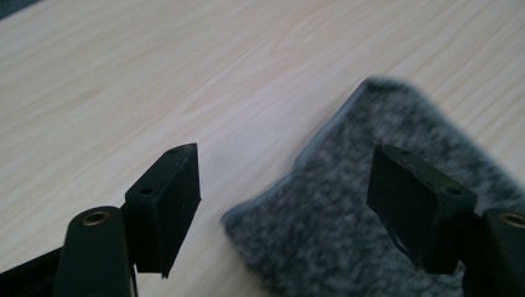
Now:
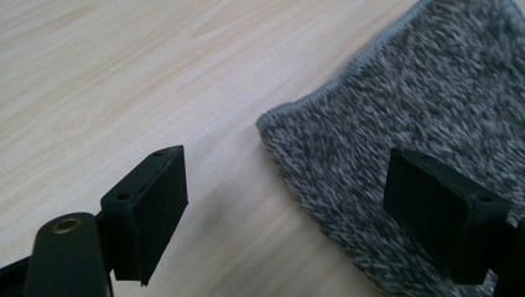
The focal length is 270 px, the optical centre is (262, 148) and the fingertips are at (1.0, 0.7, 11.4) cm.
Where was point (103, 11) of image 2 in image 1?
[111, 91]
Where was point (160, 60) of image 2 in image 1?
[157, 134]
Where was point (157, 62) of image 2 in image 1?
[155, 137]
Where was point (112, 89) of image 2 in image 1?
[117, 162]
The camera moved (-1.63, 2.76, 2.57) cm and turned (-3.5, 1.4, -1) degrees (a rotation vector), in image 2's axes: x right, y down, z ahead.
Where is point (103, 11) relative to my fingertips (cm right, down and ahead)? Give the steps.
Match in image 1: (111, 91)
Lens distortion: small
Without the rotation = (111, 91) rotated by (3.5, -1.4, 1) degrees = (101, 70)
Parallax in y = 70 − 11 = 59 px
Pixels from centre = 70 − 148 = -78 px
Depth = (focal length × move down − pixels from centre × move ahead) / parallax = (270 × 2.76 − (-78) × 2.57) / 59 = (745.2 − (-200.46)) / 59 = 945.66 / 59 = 16.0 cm
Right of the camera ≈ -9.6 cm
Down from the camera ≈ -8.2 cm
From the fingertips = (right, down, depth) − fingertips = (-9.6, -8.2, 16.0) − (1.0, 0.7, 11.4) = (-10.6, -8.9, 4.6) cm
Is that point where the fingertips would close? no
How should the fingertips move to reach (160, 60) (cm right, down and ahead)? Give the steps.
Match in image 1: (157, 134)
Lens distortion: small
Without the rotation = (157, 134) rotated by (3.5, -1.4, 1) degrees = (149, 115)
Parallax in y = 115 − 60 = 55 px
Pixels from centre = 115 − 148 = -33 px
Depth = (focal length × move down − pixels from centre × move ahead) / parallax = (270 × 2.76 − (-33) × 2.57) / 55 = (745.2 − (-84.81)) / 55 = 830.01 / 55 = 15.1 cm
Right of the camera = (x − centre x) × depth / focal length = (160 − 262) × 15.1 / 270 = -5.7 cm
Down from the camera = (y − centre y) × depth / focal length = (60 − 148) × 15.1 / 270 = -4.9 cm
From the fingertips = (right, down, depth) − fingertips = (-5.7, -4.9, 15.1) − (1.0, 0.7, 11.4) = (-6.7, -5.6, 3.7) cm
Is that point where the fingertips would close? no
